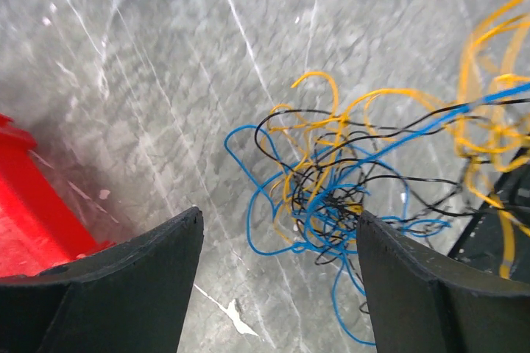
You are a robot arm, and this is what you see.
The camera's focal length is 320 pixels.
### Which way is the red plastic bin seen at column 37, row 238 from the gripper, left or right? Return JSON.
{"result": "left"}

